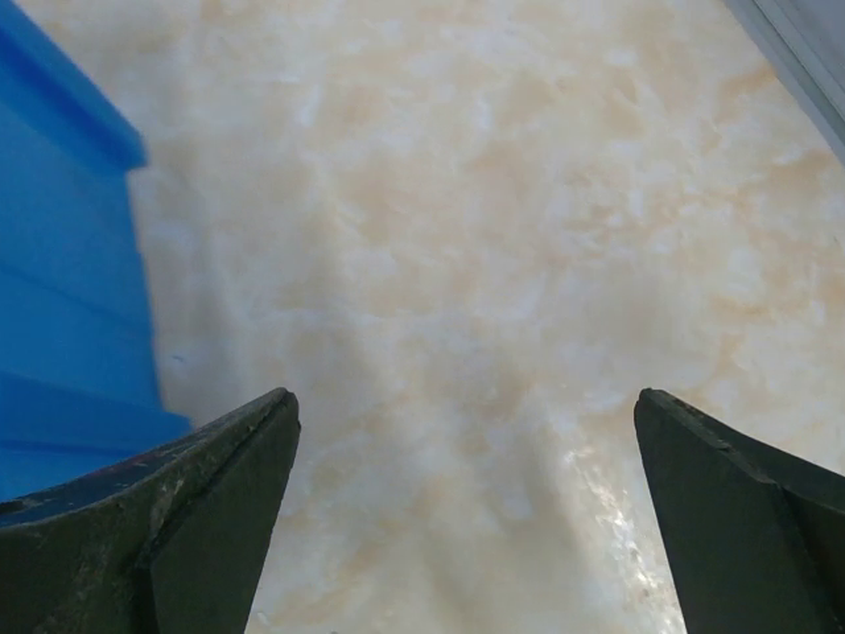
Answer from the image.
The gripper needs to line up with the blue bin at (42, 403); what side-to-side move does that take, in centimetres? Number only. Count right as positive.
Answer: -11.5
